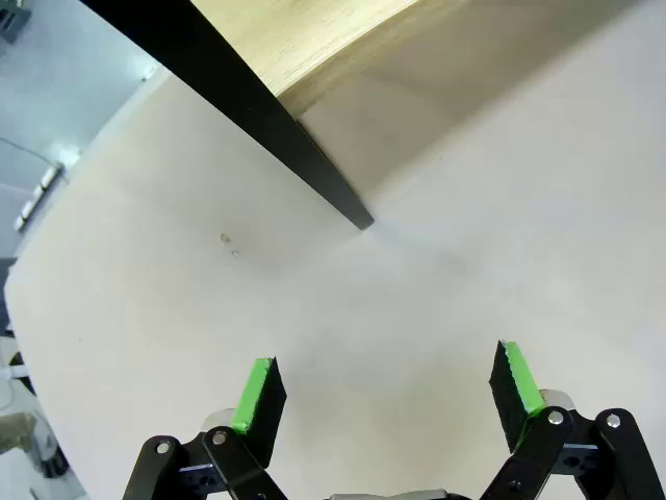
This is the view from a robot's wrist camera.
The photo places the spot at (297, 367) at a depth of 24.1 centimeters.
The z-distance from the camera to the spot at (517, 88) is 22.5 centimeters.
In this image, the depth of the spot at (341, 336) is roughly 23.6 centimeters.
